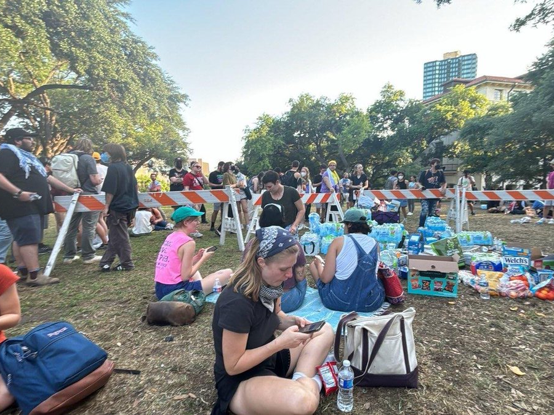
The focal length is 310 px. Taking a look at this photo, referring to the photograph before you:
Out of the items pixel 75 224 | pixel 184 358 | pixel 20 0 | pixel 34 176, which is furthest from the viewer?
pixel 20 0

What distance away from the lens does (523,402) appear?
2187 millimetres

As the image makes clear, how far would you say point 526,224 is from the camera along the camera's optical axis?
953cm

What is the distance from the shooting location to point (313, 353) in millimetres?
2334

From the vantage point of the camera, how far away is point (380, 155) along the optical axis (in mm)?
32527

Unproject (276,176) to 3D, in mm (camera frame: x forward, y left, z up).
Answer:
(5571, -2, 561)

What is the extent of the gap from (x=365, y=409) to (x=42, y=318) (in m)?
3.97

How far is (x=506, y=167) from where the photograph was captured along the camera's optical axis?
17.7 meters

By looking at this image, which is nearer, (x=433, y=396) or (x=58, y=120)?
(x=433, y=396)

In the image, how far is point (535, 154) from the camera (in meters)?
16.7

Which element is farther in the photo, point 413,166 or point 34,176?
point 413,166

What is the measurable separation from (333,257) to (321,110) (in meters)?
32.9

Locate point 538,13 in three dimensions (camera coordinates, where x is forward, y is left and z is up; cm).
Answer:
(1233, -1110, 820)

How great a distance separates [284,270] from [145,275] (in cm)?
437

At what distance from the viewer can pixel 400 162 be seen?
104 ft

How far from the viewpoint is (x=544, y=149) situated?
16.4 metres

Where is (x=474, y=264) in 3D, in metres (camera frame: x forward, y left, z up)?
(4.65, -3.13, -0.89)

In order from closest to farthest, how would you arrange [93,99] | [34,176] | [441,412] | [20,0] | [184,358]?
[441,412] → [184,358] → [34,176] → [20,0] → [93,99]

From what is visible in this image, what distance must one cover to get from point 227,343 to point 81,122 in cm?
2411

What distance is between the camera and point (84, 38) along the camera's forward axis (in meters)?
16.3

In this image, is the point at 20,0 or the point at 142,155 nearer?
the point at 20,0

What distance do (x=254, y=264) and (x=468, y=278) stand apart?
3.96 m

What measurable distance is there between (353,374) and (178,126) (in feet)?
103
